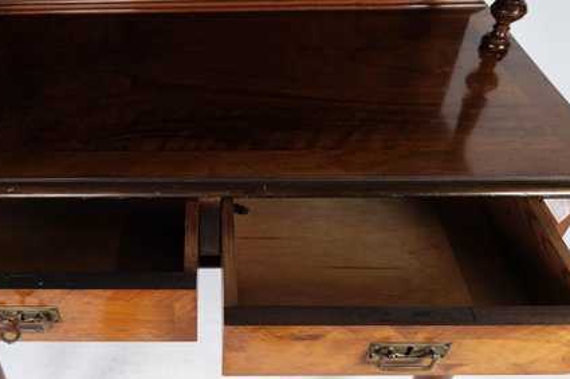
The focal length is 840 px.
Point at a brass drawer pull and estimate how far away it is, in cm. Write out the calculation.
Pixel: (407, 356)
Edge pixels: (368, 358), (447, 352)
Size in pixels = sqrt((447 - 368)**2 + (358 - 352)**2) = 79 px
True size ~ 8.8 cm
Depth = focal length * true size / size in pixels = 840 * 8.8 / 79 = 93.6 cm
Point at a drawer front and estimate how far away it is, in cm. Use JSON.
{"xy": [360, 339], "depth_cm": 90.6}
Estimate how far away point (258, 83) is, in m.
1.013
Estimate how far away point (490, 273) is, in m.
1.058
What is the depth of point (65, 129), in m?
0.938
